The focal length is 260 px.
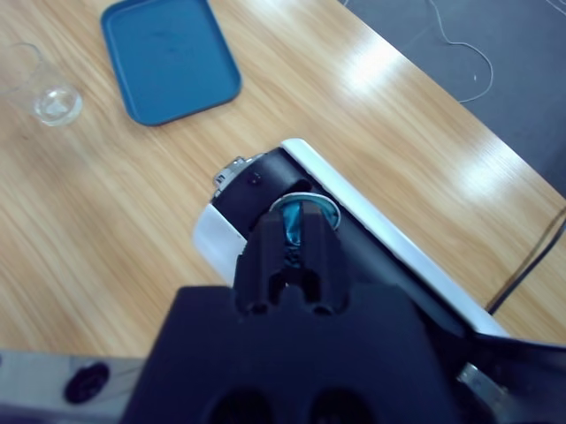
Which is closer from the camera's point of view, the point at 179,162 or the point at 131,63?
the point at 179,162

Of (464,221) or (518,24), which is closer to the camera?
(464,221)

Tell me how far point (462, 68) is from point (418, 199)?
1.471 meters

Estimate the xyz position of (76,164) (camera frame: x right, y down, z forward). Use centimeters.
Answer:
(-29.5, -8.2, 35.9)

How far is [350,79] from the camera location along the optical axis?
0.415 metres

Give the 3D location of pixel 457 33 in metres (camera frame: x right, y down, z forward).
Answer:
(0.930, -1.066, 1.431)

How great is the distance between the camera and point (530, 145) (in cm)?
129.2

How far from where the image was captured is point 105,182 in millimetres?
356

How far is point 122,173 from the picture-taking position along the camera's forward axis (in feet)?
1.182

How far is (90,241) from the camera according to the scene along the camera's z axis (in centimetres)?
33.8

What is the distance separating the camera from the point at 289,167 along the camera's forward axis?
141mm

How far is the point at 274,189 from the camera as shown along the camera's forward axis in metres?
0.136

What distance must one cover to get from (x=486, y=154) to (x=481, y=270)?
7.08 inches

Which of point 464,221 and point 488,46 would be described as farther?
point 488,46

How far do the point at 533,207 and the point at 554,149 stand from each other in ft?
4.551

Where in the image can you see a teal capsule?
[289,231]

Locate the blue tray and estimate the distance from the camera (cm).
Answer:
(169, 57), 40.0 cm

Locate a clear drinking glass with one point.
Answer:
[49,88]

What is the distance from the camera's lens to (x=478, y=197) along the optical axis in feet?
1.247

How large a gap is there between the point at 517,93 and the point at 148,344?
1.924 metres
